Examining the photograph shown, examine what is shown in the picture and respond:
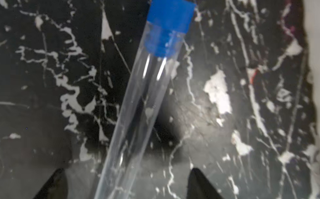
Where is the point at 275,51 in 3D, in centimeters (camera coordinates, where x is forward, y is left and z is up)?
(10.0, -4.9, 2.0)

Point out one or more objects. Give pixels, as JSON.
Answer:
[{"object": "thin clear blue-capped test tube", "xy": [138, 109]}]

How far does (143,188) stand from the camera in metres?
0.116

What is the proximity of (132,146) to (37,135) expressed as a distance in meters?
0.042

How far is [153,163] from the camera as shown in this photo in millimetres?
111

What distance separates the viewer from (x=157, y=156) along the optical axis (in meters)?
0.110

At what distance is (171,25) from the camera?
0.075 meters

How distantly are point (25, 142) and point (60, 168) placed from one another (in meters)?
0.019

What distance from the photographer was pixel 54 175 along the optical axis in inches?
3.50

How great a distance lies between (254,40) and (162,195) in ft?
0.267

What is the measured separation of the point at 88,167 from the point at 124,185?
1.9cm

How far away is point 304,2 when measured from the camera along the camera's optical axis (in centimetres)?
8.9

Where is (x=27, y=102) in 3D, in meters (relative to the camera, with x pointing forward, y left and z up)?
(0.088, 0.056, -0.001)

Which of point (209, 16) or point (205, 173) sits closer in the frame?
point (209, 16)

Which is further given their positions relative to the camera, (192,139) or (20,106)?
(192,139)

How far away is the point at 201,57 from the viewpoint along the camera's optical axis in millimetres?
95

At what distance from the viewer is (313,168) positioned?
0.426ft

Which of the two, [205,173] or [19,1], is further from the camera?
[205,173]
